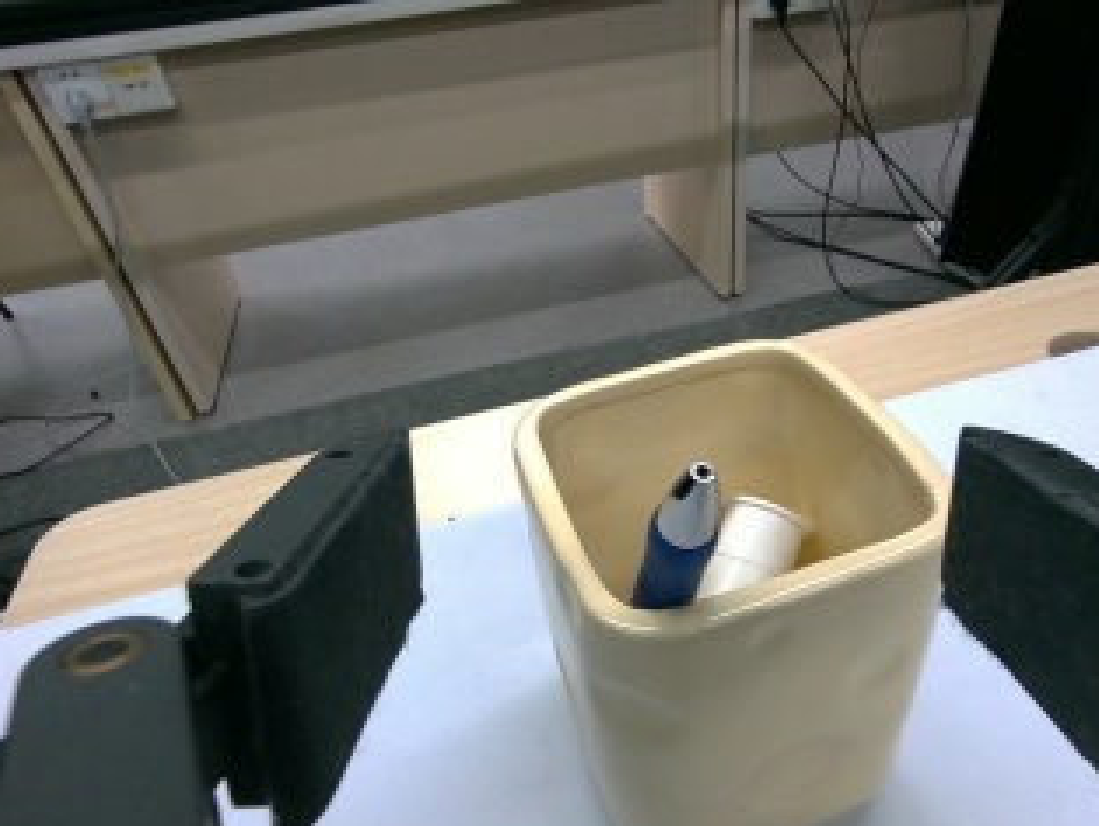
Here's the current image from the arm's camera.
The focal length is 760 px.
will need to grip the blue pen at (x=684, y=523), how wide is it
Probably around 0.01 metres.
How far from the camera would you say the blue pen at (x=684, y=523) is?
0.12 metres, roughly.
